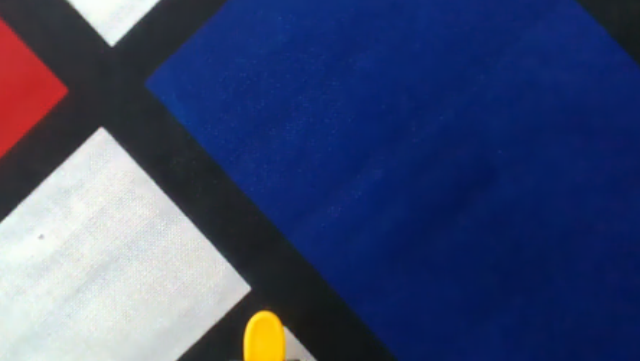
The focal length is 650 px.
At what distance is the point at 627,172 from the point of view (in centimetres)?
28.1

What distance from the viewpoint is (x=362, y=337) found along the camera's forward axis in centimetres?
27.8

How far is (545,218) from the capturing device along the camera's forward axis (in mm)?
280

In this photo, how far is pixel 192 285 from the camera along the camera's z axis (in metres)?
0.277

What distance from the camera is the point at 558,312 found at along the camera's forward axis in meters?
0.279

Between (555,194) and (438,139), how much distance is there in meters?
0.053

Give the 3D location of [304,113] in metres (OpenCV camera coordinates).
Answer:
(-0.007, -0.029, 0.279)

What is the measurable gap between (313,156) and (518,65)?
93mm

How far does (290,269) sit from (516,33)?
0.137m

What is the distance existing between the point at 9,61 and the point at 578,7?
24.3 centimetres

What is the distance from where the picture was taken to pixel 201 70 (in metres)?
0.279

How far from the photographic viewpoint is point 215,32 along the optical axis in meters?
0.279

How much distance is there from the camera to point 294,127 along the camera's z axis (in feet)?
0.916

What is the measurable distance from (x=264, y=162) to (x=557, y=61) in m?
0.129

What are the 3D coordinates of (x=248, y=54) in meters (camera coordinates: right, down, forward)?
(-0.031, -0.054, 0.280)

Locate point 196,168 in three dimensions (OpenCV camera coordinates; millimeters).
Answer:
(-53, -5, 278)

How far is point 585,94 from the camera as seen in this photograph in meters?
0.281

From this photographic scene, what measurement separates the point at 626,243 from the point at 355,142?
0.119 metres
